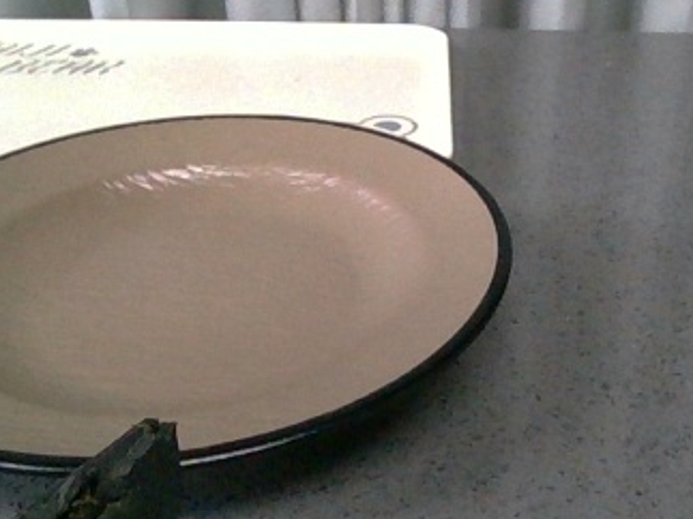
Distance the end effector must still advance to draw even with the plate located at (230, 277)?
Approximately 21.1 cm.

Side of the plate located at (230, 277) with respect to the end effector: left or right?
Should be left.

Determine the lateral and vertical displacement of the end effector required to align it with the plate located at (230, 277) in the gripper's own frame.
It's 9.1 cm to the left and 10.6 cm down in the gripper's frame.

